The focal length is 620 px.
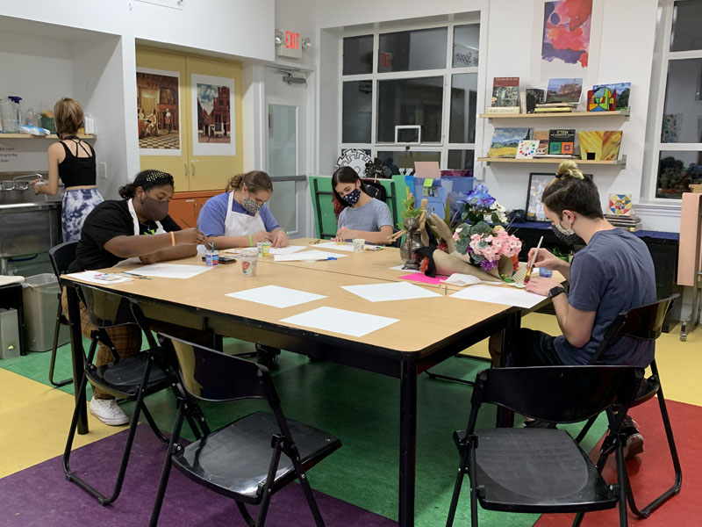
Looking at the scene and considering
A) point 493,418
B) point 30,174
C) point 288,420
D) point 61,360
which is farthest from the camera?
point 30,174

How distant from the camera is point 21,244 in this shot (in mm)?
4676

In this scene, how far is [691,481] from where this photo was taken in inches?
102

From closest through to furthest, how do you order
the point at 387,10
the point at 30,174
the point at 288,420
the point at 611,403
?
the point at 611,403 < the point at 288,420 < the point at 30,174 < the point at 387,10

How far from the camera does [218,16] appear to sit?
5.75m

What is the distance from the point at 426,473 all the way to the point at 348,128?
18.0 feet

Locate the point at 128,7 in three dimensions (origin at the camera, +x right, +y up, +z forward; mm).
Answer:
(-1806, 2077, 5016)

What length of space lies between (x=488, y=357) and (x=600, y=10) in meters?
3.31

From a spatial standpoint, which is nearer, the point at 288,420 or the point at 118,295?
the point at 288,420

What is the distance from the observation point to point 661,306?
7.50 feet

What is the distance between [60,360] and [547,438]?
10.5 ft

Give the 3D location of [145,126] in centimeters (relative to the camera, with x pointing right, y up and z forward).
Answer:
(-184, 122, 552)

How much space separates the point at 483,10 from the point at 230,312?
483cm

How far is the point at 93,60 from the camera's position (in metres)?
5.22

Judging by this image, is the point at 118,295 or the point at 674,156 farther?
the point at 674,156

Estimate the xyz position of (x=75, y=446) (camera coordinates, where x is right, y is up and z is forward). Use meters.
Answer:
(-1.27, -0.84, 2.85)

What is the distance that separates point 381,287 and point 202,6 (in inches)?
156

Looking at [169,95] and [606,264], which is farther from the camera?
[169,95]

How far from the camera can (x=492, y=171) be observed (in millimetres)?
6129

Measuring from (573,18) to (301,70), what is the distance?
2.95 m

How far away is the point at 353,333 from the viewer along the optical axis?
2049 millimetres

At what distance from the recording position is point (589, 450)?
290 centimetres

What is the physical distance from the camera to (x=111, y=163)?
17.3ft
